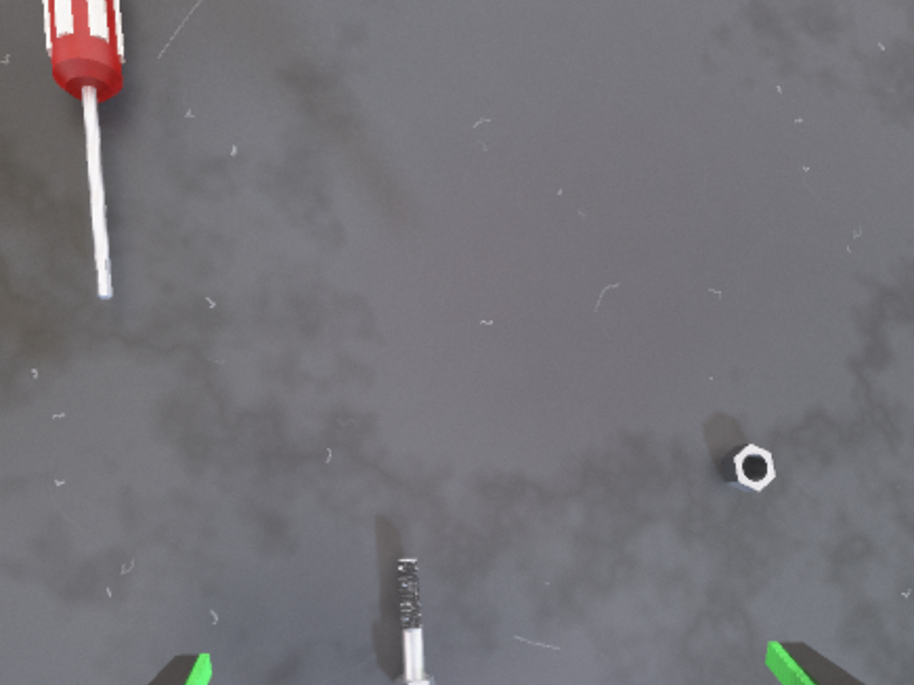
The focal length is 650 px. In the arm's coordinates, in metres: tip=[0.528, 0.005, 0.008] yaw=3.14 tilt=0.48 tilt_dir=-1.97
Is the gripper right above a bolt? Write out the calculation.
Bolt: at (411, 637)
Where the gripper would land: (424, 614)
Offset right in the image ≈ -0.006 m
Offset up in the image ≈ -0.004 m
Image right, in the arm's axes = (cos(yaw), sin(yaw)) = (cos(3.14), sin(3.14)) = (-1.000, 0.002)
Image up, in the arm's axes = (-sin(yaw), cos(yaw)) = (-0.002, -1.000)
Move = offset right × image right + offset up × image up = -0.006 × (-1.000, 0.002) + (-0.004) × (-0.002, -1.000) = (0.006, 0.004) m
Target = tip + move = (0.528, 0.005) + (0.006, 0.004) = (0.534, 0.009) m
Distance to move = √(0.006² + 0.004²) = 0.007 m
Lined up (within 0.02 m)? 0.007 < 0.02, so yes
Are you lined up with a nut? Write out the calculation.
Nut: at (757, 463)
Where the gripper would land: (424, 614)
Offset right in the image ≈ 0.108 m
Offset up in the image ≈ 0.041 m
Image right, in the arm's axes = (cos(yaw), sin(yaw)) = (cos(3.14), sin(3.14)) = (-1.000, 0.002)
Image up, in the arm's axes = (-sin(yaw), cos(yaw)) = (-0.002, -1.000)
Move = offset right × image right + offset up × image up = 0.108 × (-1.000, 0.002) + 0.041 × (-0.002, -1.000) = (-0.108, -0.041) m
Target = tip + move = (0.528, 0.005) + (-0.108, -0.041) = (0.420, -0.036) m
Distance to move = √((-0.108)² + (-0.041)²) = 0.116 m
Lined up (within 0.02 m)? 0.116 ≥ 0.02, so no
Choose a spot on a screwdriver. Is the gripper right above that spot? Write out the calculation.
Screwdriver: at (84, 42)
Where the gripper would land: (424, 614)
Offset right in the image ≈ -0.090 m
Offset up in the image ≈ 0.154 m
Image right, in the arm's axes = (cos(yaw), sin(yaw)) = (cos(3.14), sin(3.14)) = (-1.000, 0.002)
Image up, in the arm's axes = (-sin(yaw), cos(yaw)) = (-0.002, -1.000)
Move = offset right × image right + offset up × image up = -0.090 × (-1.000, 0.002) + 0.154 × (-0.002, -1.000) = (0.090, -0.154) m
Target = tip + move = (0.528, 0.005) + (0.090, -0.154) = (0.618, -0.149) m
Distance to move = √(0.090² + (-0.154)²) = 0.178 m
Lined up (within 0.02 m)? 0.178 ≥ 0.02, so no
